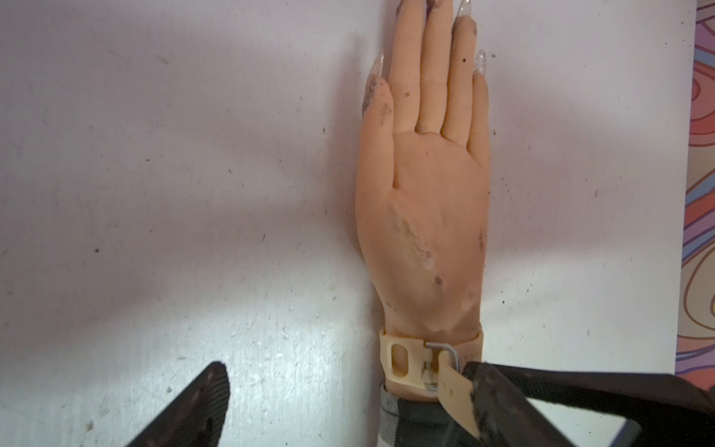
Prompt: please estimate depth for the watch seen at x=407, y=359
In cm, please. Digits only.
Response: 14.9

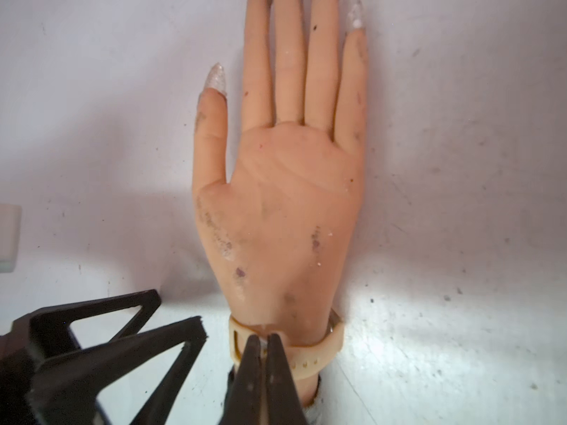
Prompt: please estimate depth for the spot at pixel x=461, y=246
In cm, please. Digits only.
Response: 11.8

